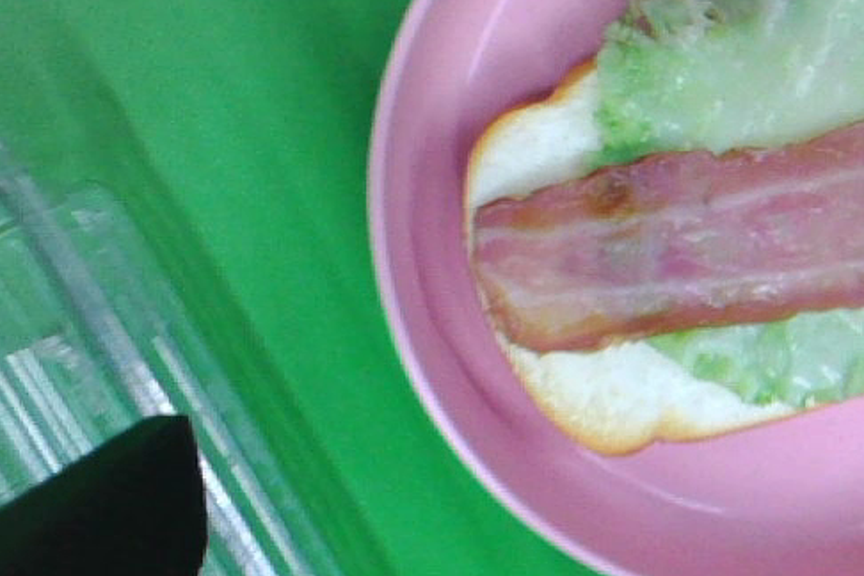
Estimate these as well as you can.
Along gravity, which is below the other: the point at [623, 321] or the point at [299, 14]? The point at [299, 14]
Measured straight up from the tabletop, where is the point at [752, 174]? 2.9cm
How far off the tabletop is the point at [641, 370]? 2.5cm
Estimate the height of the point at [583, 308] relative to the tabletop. 3.1cm
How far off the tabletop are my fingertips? 12.9cm
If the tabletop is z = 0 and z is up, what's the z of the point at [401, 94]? 3.1cm
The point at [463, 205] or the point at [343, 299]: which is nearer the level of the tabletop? The point at [343, 299]
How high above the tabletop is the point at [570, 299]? 3.0cm
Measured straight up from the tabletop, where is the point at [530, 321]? 2.8cm
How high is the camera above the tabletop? 24.2cm
